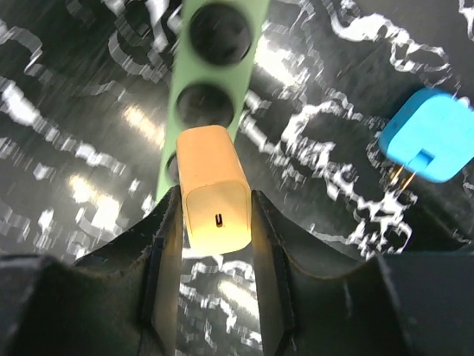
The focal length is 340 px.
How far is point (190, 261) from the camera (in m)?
0.31
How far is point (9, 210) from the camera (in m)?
0.28
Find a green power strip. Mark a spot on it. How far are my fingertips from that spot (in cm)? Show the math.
Where the fingertips would meet: pixel (218, 198), depth: about 14.9 cm
Green power strip: pixel (231, 79), depth: about 20.2 cm
Ahead = object depth - fingertip depth = 20.2 - 14.9 = 5.3 cm
Right of the fingertips: about 0.7 cm
Down from the fingertips: about -6.4 cm
Total distance = sqrt(ahead^2 + right^2 + down^2) = sqrt(5.3^2 + 0.7^2 + (-6.4)^2) = 8.3 cm
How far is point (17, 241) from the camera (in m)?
0.29
